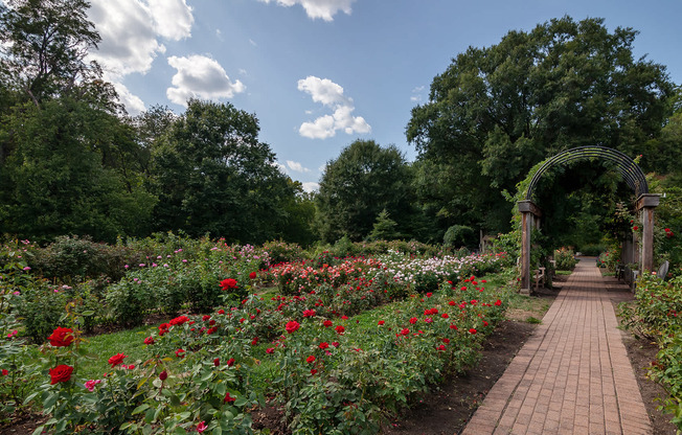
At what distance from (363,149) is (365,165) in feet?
4.90

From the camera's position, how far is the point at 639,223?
771cm

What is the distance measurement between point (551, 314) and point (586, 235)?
18053 millimetres

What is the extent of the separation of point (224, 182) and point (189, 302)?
15364mm

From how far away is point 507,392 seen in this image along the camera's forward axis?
3082 mm

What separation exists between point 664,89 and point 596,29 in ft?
14.3

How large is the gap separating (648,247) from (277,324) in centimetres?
796

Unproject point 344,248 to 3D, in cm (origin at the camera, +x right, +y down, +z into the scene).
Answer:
(16, 131, 1422)

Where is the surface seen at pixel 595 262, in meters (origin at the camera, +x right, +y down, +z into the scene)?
(17.66, 3.16, 23.17)

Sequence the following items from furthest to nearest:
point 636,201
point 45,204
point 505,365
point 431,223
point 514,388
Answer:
point 431,223 > point 45,204 > point 636,201 > point 505,365 > point 514,388

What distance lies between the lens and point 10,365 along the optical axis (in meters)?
2.43

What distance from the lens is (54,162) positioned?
14.4m

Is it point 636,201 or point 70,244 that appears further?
point 636,201

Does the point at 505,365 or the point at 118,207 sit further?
the point at 118,207

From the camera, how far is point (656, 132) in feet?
56.0

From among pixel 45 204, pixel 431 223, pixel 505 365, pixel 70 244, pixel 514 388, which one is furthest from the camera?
pixel 431 223

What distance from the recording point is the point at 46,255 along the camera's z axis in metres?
6.69

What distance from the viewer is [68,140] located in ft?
50.7

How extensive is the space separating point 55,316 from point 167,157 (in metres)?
16.4

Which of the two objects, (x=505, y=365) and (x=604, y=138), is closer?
(x=505, y=365)

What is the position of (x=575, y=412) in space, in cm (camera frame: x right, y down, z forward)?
(193, 161, 275)

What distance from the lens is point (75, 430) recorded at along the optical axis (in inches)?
71.4

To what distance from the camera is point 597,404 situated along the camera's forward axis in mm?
2889
